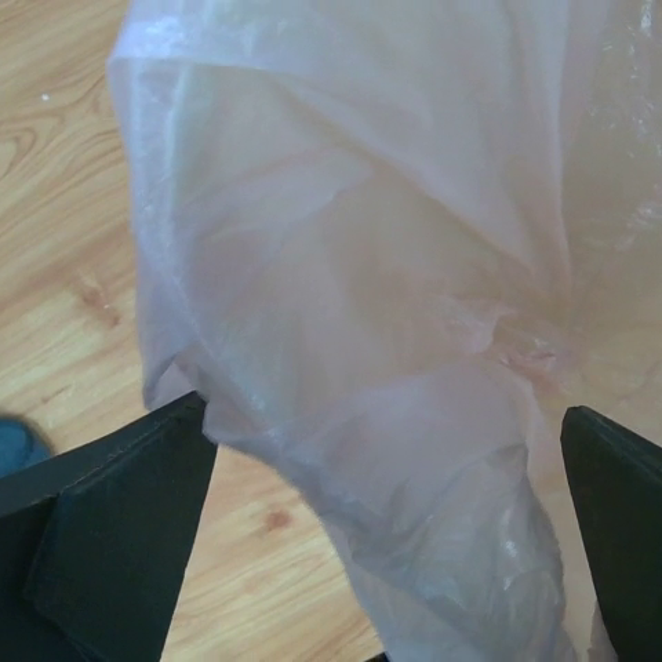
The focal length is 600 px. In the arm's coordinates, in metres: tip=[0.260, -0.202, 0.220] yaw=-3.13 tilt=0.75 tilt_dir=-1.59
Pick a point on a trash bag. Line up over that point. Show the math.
Trash bag: at (541, 282)
Where the gripper would land: (384, 326)
Gap right in the image ≈ 0.084 m
Gap up in the image ≈ 0.028 m
Image right, in the arm's axes = (cos(yaw), sin(yaw)) = (cos(-3.13), sin(-3.13)) = (-1.000, -0.012)
Image up, in the arm's axes = (-sin(yaw), cos(yaw)) = (0.012, -1.000)
Move = gap right × image right + gap up × image up = 0.084 × (-1.000, -0.012) + 0.028 × (0.012, -1.000) = (-0.084, -0.029) m
Target = tip + move = (0.260, -0.202) + (-0.084, -0.029) = (0.176, -0.231) m
Length of the move = √((-0.084)² + (-0.029)²) = 0.089 m
Already lined up (within 0.02 m)? 0.089 ≥ 0.02, so no
